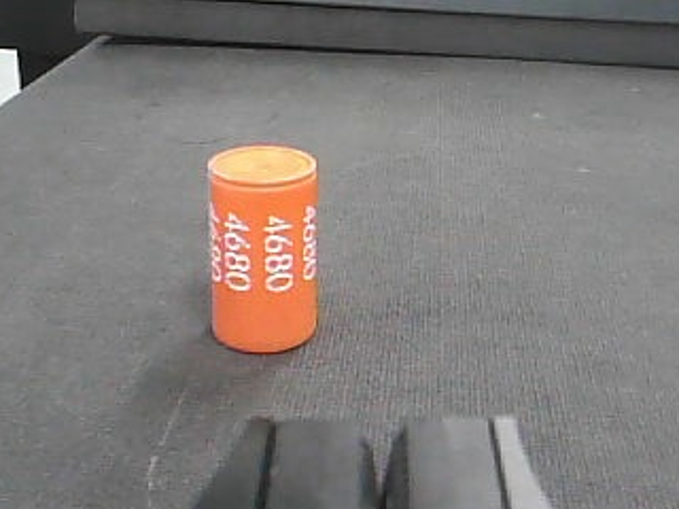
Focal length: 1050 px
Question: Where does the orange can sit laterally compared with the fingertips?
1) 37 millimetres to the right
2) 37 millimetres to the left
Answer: 2

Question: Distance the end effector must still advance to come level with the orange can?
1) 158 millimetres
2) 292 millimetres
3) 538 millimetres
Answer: 2

